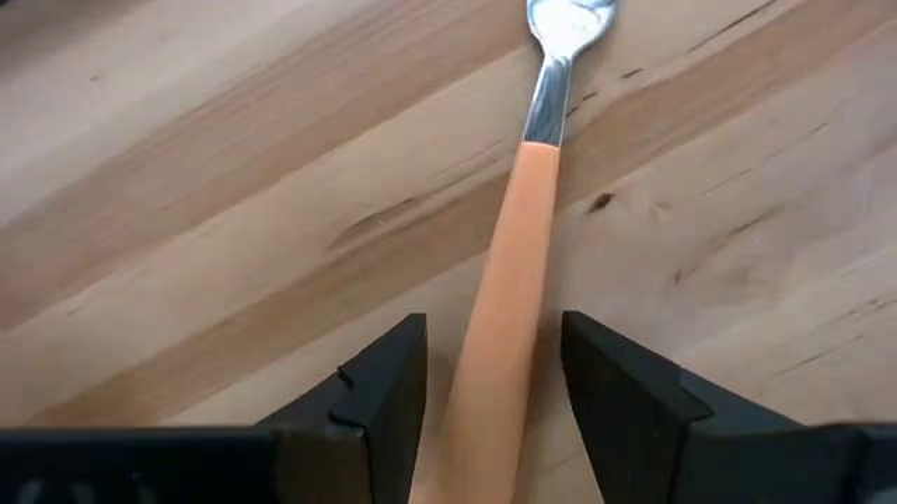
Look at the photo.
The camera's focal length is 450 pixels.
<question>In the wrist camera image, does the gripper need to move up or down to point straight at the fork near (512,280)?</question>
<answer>up</answer>
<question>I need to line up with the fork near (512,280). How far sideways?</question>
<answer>right by 0.002 metres</answer>
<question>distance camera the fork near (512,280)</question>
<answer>0.104 metres</answer>
